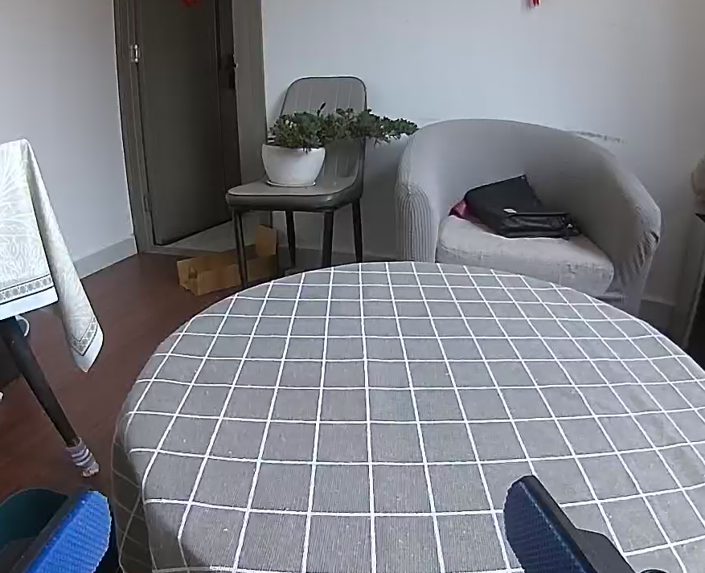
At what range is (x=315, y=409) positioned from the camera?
12.74 inches

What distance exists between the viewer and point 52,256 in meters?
0.73

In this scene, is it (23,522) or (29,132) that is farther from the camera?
(29,132)

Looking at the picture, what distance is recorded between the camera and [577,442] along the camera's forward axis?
0.29 m

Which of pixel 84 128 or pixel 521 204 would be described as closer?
pixel 521 204

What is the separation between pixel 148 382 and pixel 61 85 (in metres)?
2.22

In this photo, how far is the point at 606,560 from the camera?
0.07 metres

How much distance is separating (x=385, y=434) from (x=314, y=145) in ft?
4.52

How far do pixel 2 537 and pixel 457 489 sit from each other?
0.60 meters

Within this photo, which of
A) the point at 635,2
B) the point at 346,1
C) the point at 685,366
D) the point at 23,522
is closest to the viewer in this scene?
the point at 685,366

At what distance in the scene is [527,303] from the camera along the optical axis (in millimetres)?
500

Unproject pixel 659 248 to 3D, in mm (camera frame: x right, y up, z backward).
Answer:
(1148, 170, -1587)

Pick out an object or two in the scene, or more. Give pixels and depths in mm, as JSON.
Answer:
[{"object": "grey checked round table", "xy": [428, 411], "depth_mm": 321}]

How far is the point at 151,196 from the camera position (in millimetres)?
2550

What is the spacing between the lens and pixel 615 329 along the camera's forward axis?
442 mm

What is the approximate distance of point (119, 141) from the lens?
90.84 inches

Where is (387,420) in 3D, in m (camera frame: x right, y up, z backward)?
(0.024, -0.086, -0.312)

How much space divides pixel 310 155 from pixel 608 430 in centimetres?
149.3
